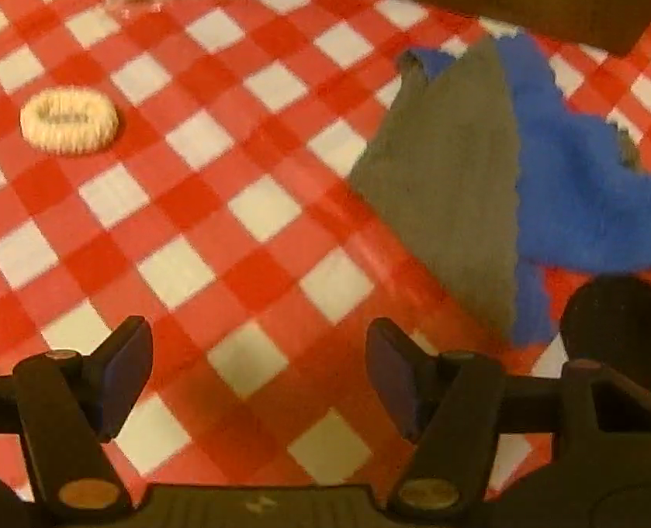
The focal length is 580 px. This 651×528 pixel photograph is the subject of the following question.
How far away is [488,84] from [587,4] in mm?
118

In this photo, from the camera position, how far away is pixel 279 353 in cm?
25.4

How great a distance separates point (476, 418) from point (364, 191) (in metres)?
0.197

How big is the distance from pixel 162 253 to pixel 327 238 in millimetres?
79

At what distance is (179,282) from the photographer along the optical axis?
259mm

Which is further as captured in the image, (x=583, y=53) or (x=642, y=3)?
(x=583, y=53)

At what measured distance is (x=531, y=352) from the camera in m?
0.269

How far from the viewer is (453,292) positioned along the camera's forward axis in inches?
10.54

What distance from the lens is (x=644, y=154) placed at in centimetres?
33.4

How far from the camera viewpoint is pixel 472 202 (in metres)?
0.272

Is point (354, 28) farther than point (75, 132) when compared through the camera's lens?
Yes

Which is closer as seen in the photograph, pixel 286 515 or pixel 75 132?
pixel 286 515

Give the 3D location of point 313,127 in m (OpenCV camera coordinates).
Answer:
(-0.006, -0.072, 0.301)

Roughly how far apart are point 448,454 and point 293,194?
8.72 inches

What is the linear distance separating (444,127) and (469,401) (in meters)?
0.215

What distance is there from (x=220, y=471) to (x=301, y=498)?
0.180 meters

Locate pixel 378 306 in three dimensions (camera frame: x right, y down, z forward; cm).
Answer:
(2.5, 2.0, 27.0)

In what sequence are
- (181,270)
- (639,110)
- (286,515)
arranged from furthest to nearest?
(639,110) > (181,270) > (286,515)

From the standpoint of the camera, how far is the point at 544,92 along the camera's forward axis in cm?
33.0

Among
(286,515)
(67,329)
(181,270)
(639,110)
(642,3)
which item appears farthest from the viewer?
(639,110)

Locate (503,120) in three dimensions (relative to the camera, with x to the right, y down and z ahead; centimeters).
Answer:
(9.4, -7.2, 28.5)

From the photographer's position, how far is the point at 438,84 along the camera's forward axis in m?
0.292

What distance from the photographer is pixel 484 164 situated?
10.95 inches
